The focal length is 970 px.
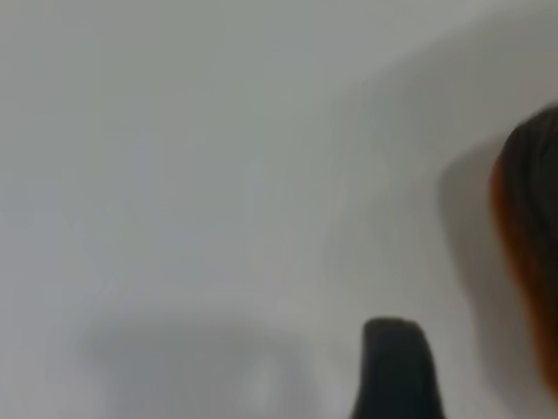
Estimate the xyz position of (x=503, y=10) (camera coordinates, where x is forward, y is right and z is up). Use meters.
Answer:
(0.570, 0.132, 0.118)

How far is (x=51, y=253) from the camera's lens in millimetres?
558

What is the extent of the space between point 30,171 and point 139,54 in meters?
0.095

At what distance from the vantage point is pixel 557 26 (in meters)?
0.568

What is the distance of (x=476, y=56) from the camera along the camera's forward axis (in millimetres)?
567

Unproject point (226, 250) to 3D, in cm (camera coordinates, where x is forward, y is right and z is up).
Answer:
(55.5, -3.0, -2.4)

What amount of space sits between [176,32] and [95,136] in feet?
0.262

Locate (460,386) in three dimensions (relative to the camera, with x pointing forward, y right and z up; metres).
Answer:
(0.534, 0.099, -0.096)

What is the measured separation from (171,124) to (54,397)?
0.169m

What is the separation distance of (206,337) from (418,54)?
0.206 meters

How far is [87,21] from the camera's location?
23.03 inches

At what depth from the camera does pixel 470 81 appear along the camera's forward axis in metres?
0.565

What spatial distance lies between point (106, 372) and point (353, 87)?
0.216 m

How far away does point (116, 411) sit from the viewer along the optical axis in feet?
1.772

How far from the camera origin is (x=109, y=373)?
1.787ft

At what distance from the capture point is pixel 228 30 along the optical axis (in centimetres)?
58.0

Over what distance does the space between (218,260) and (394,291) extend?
3.97 inches

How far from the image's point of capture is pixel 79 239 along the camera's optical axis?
0.560 metres
